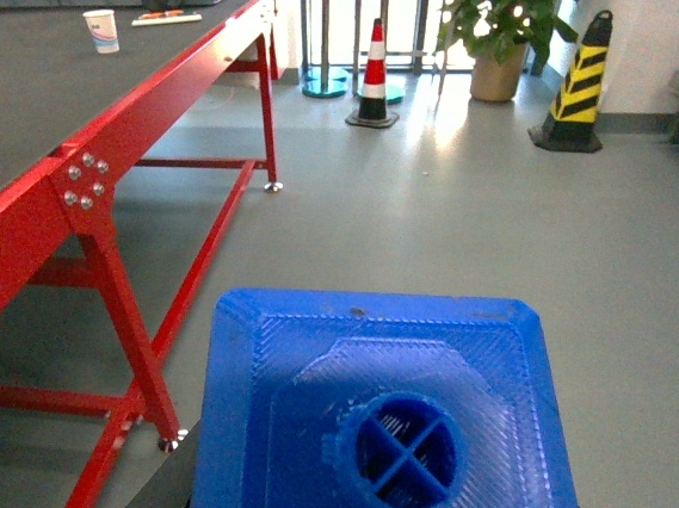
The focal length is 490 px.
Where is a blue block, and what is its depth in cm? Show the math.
Location: (383, 429)
Edges: (201, 431), (561, 431)
Size in pixels = 561 - 201 = 360 px
Real size ≈ 4.8 cm
Distance = focal length × real size / size in pixels = 490 × 4.8 / 360 = 6.5 cm
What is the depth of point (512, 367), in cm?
6.6
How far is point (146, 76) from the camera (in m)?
1.03
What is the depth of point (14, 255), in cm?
62.3
